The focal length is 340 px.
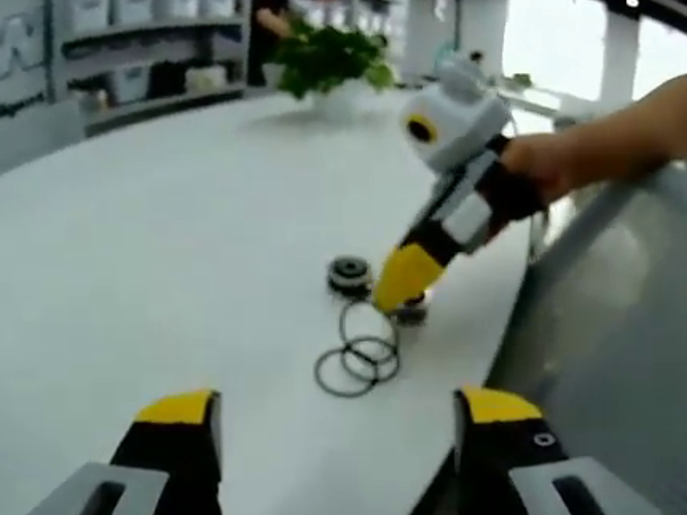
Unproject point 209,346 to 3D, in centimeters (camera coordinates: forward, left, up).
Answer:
(24.3, 10.3, -7.0)

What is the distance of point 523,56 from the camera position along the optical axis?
3.728m

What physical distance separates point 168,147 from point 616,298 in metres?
0.851

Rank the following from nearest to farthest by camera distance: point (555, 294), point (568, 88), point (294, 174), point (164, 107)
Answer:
point (555, 294) → point (294, 174) → point (164, 107) → point (568, 88)

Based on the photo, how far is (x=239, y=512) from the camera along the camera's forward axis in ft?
0.466

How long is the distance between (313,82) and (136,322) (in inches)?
30.81

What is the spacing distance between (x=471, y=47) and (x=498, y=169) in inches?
207.20

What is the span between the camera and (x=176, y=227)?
38.9cm

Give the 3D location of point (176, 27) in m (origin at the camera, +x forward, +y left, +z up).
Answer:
(1.854, 1.229, 1.680)

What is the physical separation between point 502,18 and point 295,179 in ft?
16.955

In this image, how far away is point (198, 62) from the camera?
2332mm

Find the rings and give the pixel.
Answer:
(356, 357)

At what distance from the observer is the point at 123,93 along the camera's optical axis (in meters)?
1.729

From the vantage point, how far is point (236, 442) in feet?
0.591

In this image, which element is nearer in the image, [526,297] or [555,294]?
[555,294]

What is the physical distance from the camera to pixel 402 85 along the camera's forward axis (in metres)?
1.904

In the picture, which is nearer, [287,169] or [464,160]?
[464,160]

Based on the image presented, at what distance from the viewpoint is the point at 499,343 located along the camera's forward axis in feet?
0.848
